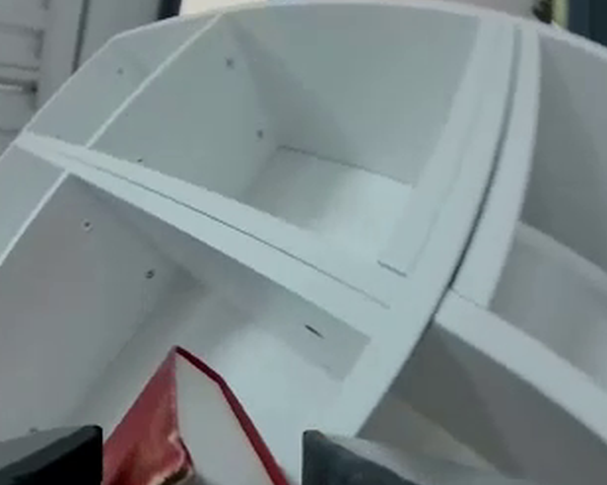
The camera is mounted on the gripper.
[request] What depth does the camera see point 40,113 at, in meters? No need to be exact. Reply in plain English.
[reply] Looks like 0.40 meters.
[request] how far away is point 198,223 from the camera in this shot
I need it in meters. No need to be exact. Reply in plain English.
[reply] It's roughly 0.18 meters from the lens.
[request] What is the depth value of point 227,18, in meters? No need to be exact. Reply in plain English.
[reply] Close to 0.37 meters.
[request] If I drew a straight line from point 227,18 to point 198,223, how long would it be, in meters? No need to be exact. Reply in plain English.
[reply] It's about 0.36 meters.
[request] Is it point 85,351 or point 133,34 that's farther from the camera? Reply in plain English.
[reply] Point 133,34 lies farther out.
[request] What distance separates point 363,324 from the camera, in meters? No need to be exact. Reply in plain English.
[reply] Estimated at 0.13 meters.
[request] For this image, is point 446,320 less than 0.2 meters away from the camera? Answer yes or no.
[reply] yes
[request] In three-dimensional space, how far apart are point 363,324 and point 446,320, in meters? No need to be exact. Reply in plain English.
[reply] About 0.03 meters.
